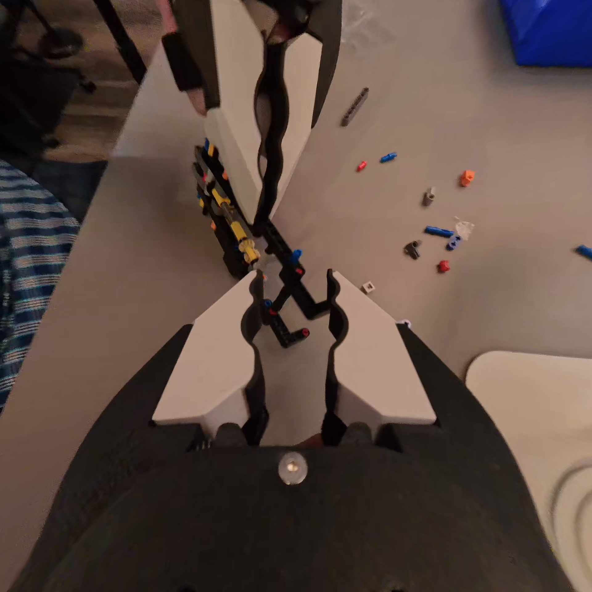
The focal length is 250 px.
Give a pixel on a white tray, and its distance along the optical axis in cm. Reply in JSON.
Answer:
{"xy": [528, 416], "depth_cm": 18.0}

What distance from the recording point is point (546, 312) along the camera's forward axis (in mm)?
206

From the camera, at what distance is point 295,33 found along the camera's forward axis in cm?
13.7

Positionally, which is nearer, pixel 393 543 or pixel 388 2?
pixel 393 543

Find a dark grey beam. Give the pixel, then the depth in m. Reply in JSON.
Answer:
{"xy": [355, 106], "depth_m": 0.272}

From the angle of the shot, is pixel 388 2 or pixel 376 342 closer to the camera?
pixel 376 342

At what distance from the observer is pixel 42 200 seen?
252 millimetres

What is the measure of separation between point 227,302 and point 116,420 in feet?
0.17

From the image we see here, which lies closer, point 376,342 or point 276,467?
point 276,467

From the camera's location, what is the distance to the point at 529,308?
0.681ft

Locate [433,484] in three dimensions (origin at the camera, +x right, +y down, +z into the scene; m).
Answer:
(0.026, 0.036, 0.047)

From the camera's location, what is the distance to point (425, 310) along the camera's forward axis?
0.21m

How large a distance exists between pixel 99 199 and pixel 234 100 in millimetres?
211

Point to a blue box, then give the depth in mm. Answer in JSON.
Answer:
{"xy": [551, 29], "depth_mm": 259}

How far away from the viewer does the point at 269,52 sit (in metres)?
0.14

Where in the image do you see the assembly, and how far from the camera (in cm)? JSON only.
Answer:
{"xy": [275, 237], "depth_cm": 16.1}

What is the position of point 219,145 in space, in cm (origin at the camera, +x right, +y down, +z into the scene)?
(-4.2, -8.3, 13.7)

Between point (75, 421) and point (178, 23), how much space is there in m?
0.26

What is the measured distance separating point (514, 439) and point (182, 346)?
0.23m

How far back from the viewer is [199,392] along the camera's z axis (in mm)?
68

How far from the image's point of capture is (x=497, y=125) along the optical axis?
0.27 metres
